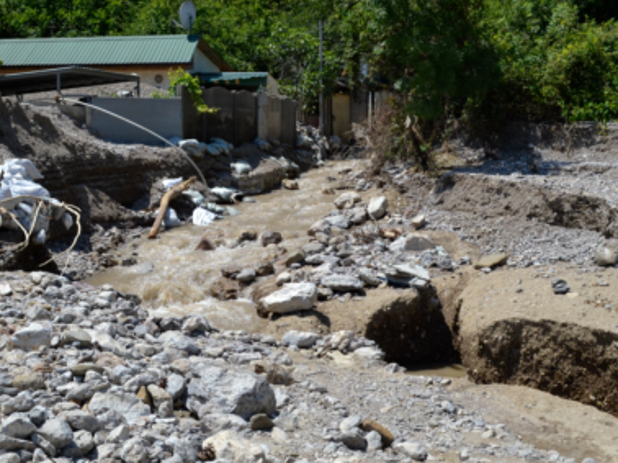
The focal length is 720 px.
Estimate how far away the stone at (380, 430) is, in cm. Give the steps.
Edges: (363, 419), (392, 443)
Actual size: about 27.8 cm
Apparent size = sqrt((392 - 363)^2 + (443 - 419)^2) = 38 px
Distance = focal length * actual size / apparent size = 720 * 27.8 / 38 = 526.7 cm
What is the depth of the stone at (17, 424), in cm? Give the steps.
Edges: (0, 426), (35, 426)
Actual size: about 21.2 cm
Apparent size = 35 - 0 = 35 px
Distance = focal length * actual size / apparent size = 720 * 21.2 / 35 = 436.1 cm
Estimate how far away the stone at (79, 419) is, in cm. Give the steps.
Edges: (64, 419), (100, 423)
Actual size: about 23.2 cm
Apparent size = sqrt((100 - 64)^2 + (423 - 419)^2) = 36 px
Distance = focal length * actual size / apparent size = 720 * 23.2 / 36 = 464.0 cm
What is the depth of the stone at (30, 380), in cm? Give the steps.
Edges: (12, 380), (45, 380)
Actual size: about 22.8 cm
Apparent size = 45 - 12 = 33 px
Distance = focal length * actual size / apparent size = 720 * 22.8 / 33 = 497.5 cm
